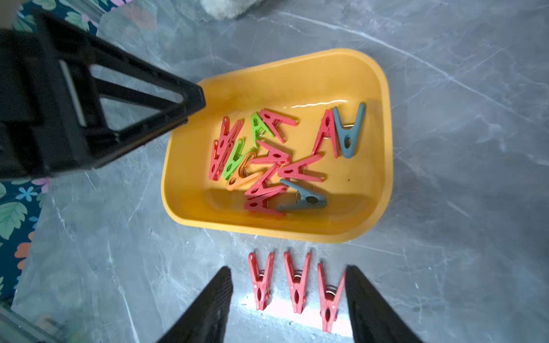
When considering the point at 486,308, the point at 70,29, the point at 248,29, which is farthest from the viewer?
the point at 248,29

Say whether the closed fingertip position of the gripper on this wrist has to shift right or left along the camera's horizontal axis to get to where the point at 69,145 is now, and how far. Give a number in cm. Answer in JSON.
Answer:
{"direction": "left", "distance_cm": 10.2}

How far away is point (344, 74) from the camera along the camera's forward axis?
19.7 cm

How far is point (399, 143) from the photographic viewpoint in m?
0.205

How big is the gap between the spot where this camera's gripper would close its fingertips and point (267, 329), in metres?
0.166

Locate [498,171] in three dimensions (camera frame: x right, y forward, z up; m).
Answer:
(0.194, 0.171, -0.003)

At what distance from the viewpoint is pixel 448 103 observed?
19.6 centimetres

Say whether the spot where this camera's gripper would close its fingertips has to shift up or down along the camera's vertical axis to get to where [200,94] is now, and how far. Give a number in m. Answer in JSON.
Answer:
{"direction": "up", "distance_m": 0.109}

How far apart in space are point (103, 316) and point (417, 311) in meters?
0.437

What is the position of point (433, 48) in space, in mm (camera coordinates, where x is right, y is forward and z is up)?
(168, 212, 123)

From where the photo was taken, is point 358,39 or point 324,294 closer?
point 324,294

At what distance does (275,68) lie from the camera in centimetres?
20.4

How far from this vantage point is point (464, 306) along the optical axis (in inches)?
6.31

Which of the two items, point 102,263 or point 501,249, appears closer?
point 501,249

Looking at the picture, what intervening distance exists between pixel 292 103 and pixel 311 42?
0.092 metres

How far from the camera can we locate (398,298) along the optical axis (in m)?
0.177

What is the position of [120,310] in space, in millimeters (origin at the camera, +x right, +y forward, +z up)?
(-248, 295, -205)

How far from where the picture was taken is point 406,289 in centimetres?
17.7

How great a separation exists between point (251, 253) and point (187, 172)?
0.413ft

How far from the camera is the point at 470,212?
0.564 feet

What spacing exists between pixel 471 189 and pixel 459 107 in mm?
77

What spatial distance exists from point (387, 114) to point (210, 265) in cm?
26.1

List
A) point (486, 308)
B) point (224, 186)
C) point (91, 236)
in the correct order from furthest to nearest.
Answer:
point (91, 236)
point (224, 186)
point (486, 308)

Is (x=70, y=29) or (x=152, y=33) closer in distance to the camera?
(x=70, y=29)

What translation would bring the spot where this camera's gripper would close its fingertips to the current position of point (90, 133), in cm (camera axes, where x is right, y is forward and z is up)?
(-10.1, 0.6, 6.8)

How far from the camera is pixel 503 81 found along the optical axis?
18.3 cm

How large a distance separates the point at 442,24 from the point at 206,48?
0.347 meters
